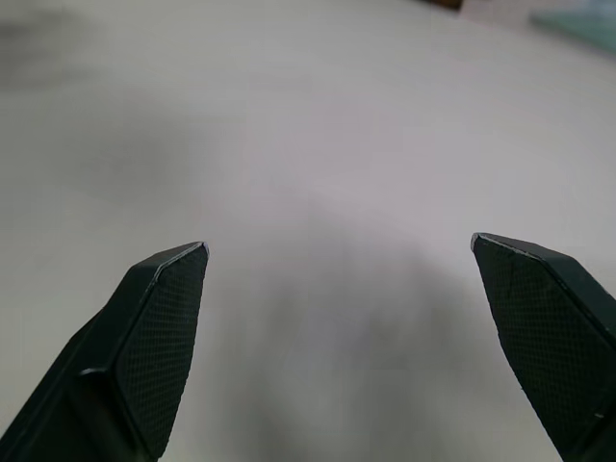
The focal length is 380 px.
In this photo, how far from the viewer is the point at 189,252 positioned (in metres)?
0.089

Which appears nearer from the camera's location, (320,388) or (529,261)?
(529,261)

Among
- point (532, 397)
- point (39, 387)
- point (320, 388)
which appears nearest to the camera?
point (39, 387)

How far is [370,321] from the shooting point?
13.9cm

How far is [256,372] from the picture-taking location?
0.120 m

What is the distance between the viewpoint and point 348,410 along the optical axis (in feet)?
0.371

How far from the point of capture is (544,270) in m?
0.072

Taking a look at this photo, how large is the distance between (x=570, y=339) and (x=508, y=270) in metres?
0.022

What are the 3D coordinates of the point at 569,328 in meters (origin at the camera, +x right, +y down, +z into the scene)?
(0.045, 0.017, 0.065)

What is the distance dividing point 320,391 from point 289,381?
10mm

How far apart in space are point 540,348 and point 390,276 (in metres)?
0.081

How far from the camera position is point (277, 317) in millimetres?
139

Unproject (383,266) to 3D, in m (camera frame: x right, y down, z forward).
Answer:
(0.032, 0.015, 0.158)

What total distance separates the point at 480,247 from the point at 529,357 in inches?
1.20

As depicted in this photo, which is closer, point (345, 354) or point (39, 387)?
point (39, 387)

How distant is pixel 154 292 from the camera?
69 mm

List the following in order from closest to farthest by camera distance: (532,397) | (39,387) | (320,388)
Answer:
1. (39,387)
2. (532,397)
3. (320,388)

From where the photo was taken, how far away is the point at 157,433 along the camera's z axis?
0.222 ft

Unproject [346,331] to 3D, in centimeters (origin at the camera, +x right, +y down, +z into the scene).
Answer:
(1.5, 3.6, 13.7)

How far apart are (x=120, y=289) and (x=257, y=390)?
64 mm

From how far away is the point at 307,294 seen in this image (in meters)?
0.148

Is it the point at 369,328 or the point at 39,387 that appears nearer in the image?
the point at 39,387
